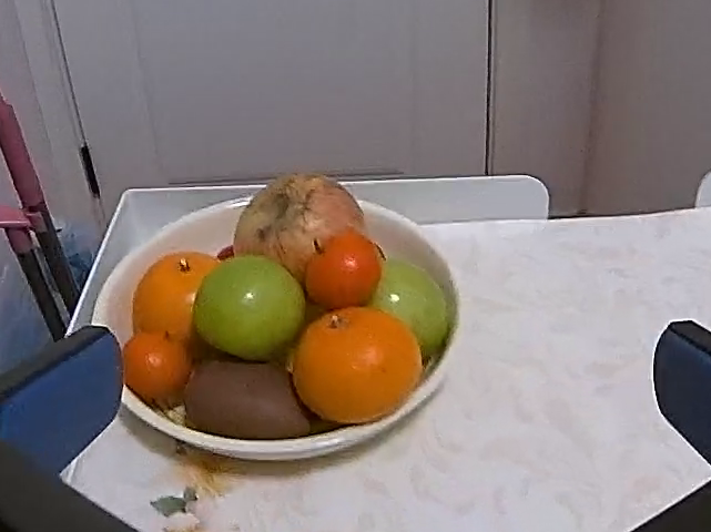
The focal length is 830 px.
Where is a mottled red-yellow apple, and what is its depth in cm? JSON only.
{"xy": [301, 214], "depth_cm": 41.1}
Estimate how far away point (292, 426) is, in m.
0.359
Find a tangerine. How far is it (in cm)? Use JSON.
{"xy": [342, 269], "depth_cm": 38.1}
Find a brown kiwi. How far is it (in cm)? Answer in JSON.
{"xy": [245, 399], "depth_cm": 36.2}
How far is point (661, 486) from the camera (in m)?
0.354
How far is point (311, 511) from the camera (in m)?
0.352
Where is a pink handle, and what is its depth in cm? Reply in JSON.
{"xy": [12, 153], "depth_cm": 59.8}
